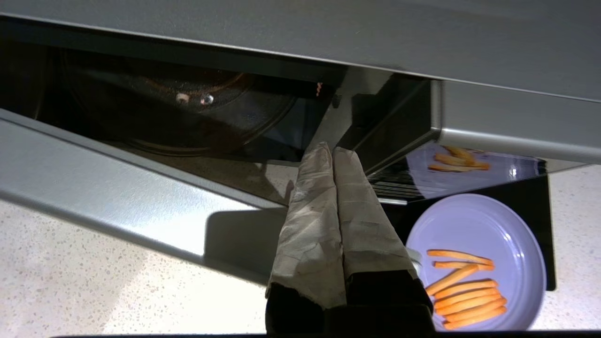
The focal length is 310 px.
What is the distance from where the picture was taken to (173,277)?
0.385 m

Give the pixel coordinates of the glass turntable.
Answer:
(188, 113)

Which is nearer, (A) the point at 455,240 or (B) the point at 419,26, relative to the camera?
(B) the point at 419,26

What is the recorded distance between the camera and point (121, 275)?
14.89 inches

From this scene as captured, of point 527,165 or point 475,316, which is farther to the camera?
point 475,316

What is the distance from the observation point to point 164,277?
383mm

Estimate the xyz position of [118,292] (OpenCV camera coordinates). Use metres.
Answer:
(-0.222, 0.145, 0.374)

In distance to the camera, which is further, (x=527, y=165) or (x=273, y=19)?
(x=527, y=165)

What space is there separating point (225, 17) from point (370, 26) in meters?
0.075

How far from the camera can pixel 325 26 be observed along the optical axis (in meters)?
0.157

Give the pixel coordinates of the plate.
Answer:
(478,226)

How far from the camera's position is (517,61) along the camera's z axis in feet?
0.555

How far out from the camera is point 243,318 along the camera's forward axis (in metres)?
0.384

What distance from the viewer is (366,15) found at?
163 millimetres

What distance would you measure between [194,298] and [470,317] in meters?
0.354

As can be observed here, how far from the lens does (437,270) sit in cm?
40.9

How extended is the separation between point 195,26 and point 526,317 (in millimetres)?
493

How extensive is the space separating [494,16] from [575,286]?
17.97 inches

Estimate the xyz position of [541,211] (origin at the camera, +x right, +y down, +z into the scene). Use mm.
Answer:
(352, 55, 442)
